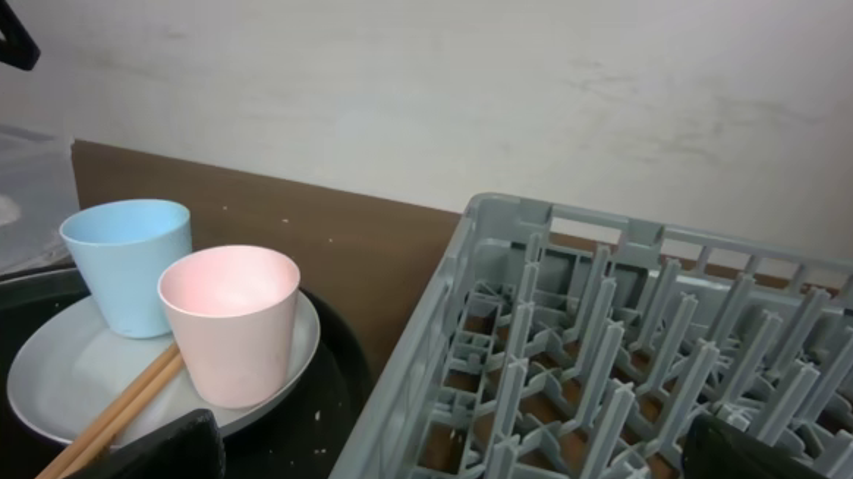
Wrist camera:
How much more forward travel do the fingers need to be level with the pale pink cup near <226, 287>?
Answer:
Still 0.206 metres.
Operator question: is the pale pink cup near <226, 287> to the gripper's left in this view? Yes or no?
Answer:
Yes.
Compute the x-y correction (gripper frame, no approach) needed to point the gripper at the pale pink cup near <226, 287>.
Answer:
It's 0.147 metres left and 0.075 metres down in the gripper's frame.
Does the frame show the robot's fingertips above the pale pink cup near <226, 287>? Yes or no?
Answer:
No.
